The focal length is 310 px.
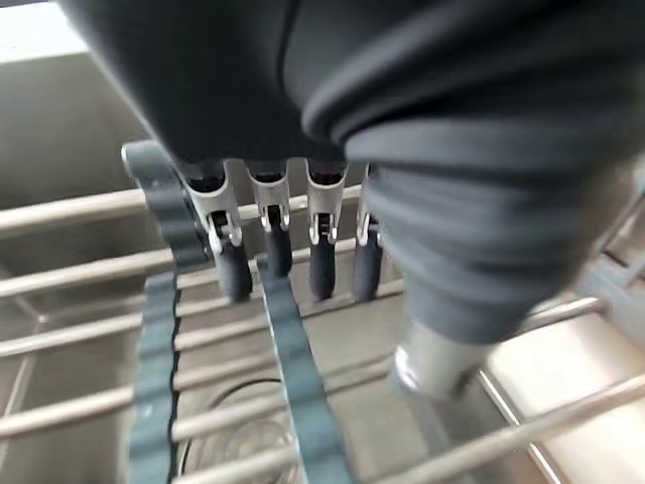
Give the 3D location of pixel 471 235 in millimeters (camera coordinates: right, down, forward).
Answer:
(27, -5, 59)

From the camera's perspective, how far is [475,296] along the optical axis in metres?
0.07

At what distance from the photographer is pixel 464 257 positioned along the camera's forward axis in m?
0.06

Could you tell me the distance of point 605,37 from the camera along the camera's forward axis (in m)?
0.04

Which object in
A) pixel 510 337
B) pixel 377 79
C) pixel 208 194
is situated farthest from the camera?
pixel 208 194

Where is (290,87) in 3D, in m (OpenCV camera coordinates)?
(-0.007, -0.034, 0.061)

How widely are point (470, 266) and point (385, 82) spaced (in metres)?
0.04

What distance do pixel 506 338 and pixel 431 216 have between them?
0.03 m

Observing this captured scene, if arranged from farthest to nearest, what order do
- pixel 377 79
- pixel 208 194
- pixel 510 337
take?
pixel 208 194
pixel 510 337
pixel 377 79

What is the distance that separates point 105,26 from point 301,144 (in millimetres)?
43

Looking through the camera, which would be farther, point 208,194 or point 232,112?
point 208,194

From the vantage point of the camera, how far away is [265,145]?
0.264 feet

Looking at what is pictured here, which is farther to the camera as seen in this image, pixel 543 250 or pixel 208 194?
pixel 208 194

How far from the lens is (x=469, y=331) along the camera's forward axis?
0.07 metres

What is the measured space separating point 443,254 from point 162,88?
0.07m

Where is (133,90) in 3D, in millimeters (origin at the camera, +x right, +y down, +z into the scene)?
(-40, -35, 64)

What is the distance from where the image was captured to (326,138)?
67 mm

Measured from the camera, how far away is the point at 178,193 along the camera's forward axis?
0.12 m

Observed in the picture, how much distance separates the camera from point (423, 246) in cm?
6.8

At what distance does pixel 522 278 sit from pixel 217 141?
7.5cm

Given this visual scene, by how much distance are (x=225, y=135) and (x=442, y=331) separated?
71 mm

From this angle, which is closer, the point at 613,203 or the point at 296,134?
the point at 613,203

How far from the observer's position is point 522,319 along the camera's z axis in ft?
0.22
